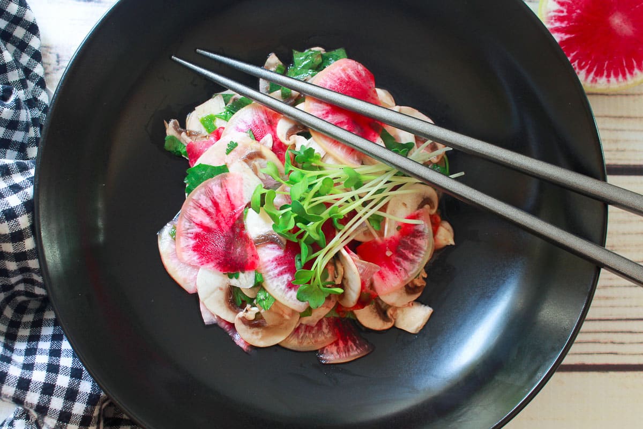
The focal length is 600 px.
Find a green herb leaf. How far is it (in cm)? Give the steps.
Pixel: (202, 175)
Opposite edges: (185, 183), (224, 164)
Size in pixels = √((224 - 185)² + (183 - 164)²) = 43 px
Actual size ≈ 1.9 cm
Depth = focal length · actual size / size in pixels = 600 · 1.9 / 43 = 26.5 cm
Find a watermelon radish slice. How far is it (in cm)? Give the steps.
Pixel: (343, 118)
Opposite edges: (344, 58), (348, 164)
Size in pixels = √((348 - 344)² + (164 - 58)²) = 106 px
Actual size ≈ 4.7 cm
Depth = focal length · actual size / size in pixels = 600 · 4.7 / 106 = 26.6 cm
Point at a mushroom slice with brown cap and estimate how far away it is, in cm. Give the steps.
Pixel: (266, 325)
Opposite edges: (237, 330), (298, 319)
Size in pixels = √((298 - 237)² + (330 - 319)²) = 62 px
Actual size ≈ 2.7 cm
Depth = focal length · actual size / size in pixels = 600 · 2.7 / 62 = 26.1 cm
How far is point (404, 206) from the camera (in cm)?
26.7
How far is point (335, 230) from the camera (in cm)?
25.5
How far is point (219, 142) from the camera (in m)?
0.27
